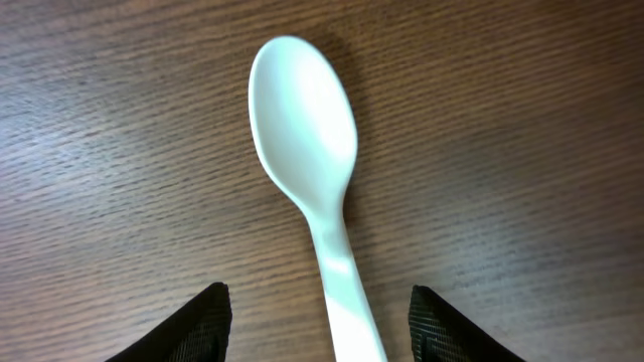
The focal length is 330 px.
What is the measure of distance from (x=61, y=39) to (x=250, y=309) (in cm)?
11.9

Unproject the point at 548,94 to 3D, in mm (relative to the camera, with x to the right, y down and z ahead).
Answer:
(79, -30, 112)

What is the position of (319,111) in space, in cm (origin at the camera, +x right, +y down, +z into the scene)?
(0.0, -2.1, 10.1)

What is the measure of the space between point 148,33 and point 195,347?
3.82 inches

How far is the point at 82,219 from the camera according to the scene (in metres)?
0.125

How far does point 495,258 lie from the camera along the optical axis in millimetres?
128

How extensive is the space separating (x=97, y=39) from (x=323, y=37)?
0.075 m

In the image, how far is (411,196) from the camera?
0.399 ft

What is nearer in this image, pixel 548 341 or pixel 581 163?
pixel 581 163

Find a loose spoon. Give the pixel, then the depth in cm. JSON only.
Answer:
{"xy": [306, 120], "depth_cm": 10.1}

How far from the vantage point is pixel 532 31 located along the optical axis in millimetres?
106

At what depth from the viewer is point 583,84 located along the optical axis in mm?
111

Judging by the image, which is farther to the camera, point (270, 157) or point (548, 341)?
point (548, 341)

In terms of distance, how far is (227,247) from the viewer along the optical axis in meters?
0.127

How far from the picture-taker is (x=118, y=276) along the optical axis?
0.430 feet

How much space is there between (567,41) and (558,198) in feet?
0.182

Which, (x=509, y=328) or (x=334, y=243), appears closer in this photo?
(x=334, y=243)

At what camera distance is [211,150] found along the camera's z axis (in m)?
0.117
